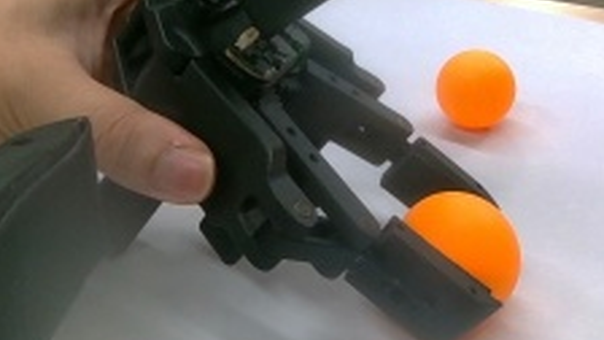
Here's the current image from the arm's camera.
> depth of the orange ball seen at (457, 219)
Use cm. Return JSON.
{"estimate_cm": 17.6}
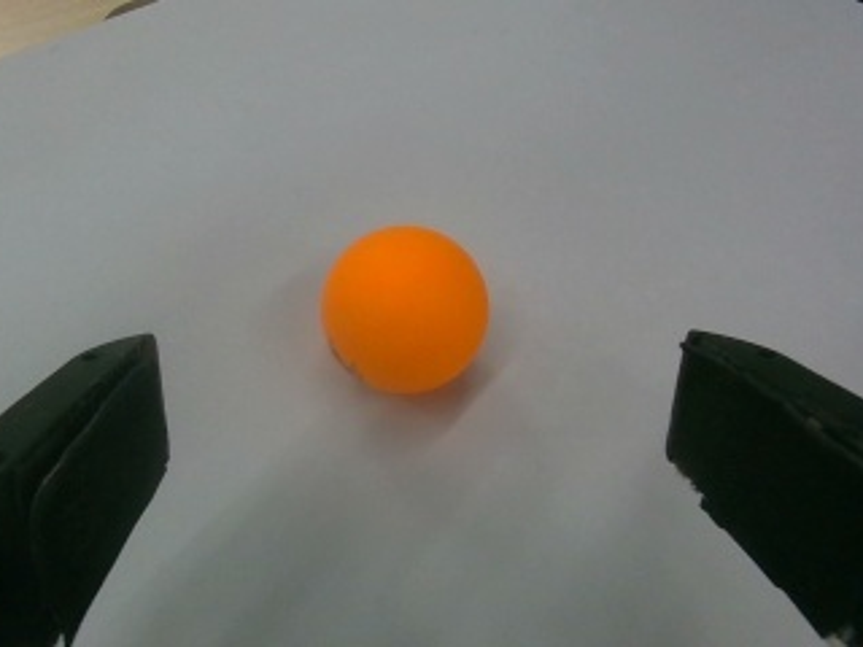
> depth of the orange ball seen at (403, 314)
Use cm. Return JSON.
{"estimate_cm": 12.6}
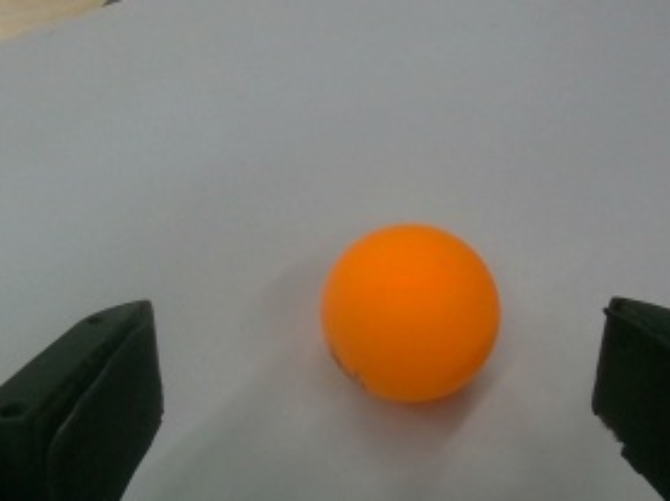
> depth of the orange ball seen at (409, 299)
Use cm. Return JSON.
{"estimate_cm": 10.6}
